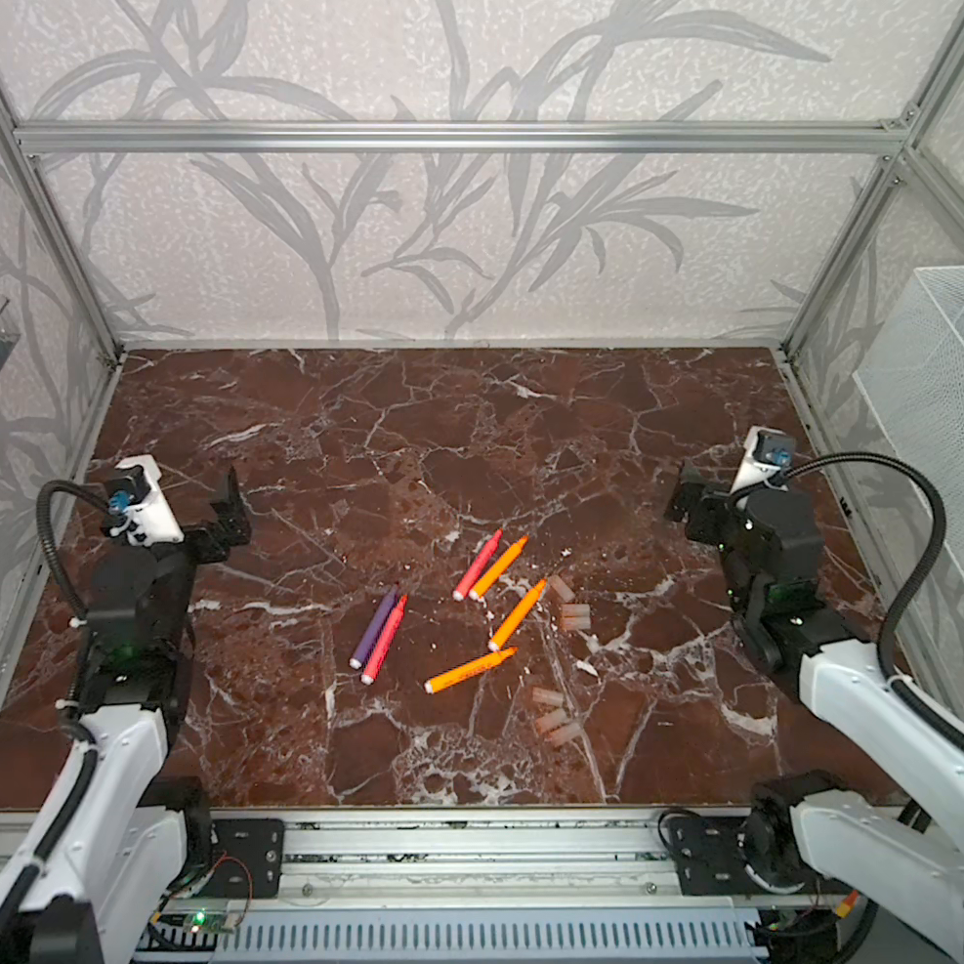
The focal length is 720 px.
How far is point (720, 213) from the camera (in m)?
1.090
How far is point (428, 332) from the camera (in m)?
1.267
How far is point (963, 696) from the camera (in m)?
0.907
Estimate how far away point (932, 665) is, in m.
0.937
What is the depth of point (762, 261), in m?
1.164
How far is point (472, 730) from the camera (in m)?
0.838
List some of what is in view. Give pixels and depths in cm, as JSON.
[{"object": "translucent pen cap lowest", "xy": [555, 721], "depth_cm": 84.1}, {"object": "purple highlighter pen", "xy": [385, 604], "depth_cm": 92.9}, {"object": "pink highlighter upper pair", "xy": [496, 536], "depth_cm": 99.9}, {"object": "orange highlighter upper pair", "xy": [478, 590], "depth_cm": 94.4}, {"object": "pink highlighter beside purple", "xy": [397, 619], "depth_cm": 91.5}]
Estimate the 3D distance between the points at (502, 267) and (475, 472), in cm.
34.4
